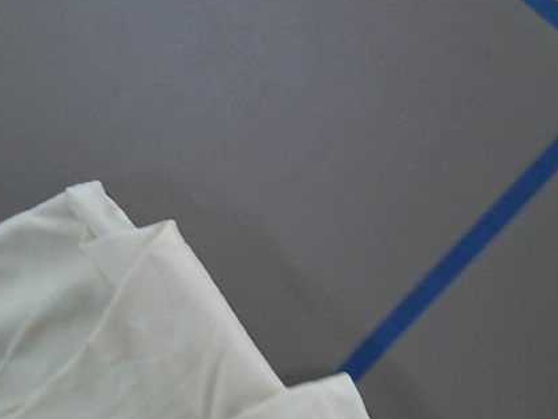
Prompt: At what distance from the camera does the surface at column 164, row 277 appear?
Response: Close to 256mm.

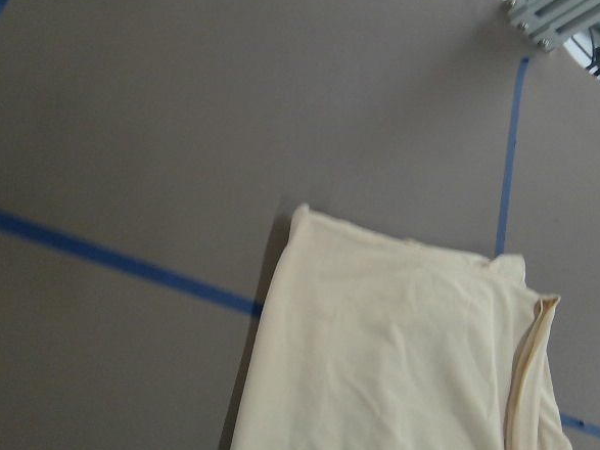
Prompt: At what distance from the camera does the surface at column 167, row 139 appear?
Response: Close to 291mm.

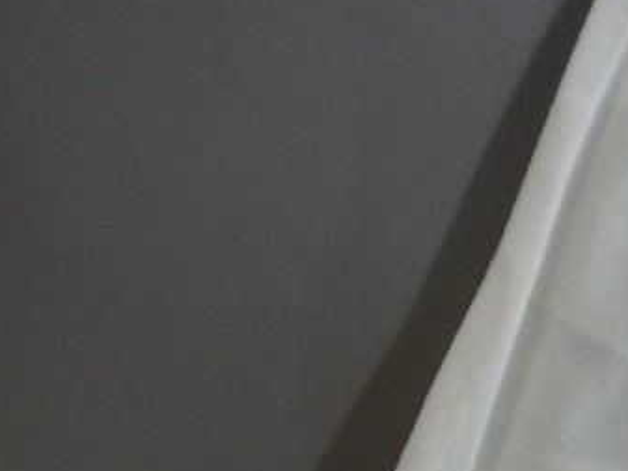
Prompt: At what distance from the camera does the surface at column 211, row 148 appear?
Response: Close to 164mm.

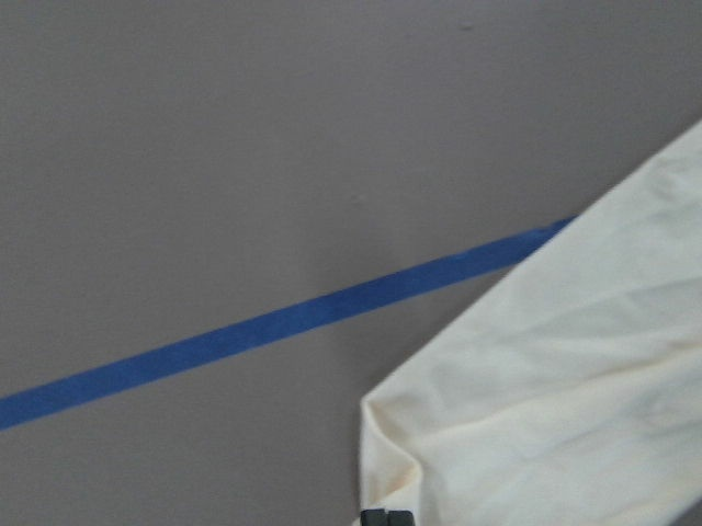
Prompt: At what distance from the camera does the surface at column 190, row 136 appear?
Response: Close to 172mm.

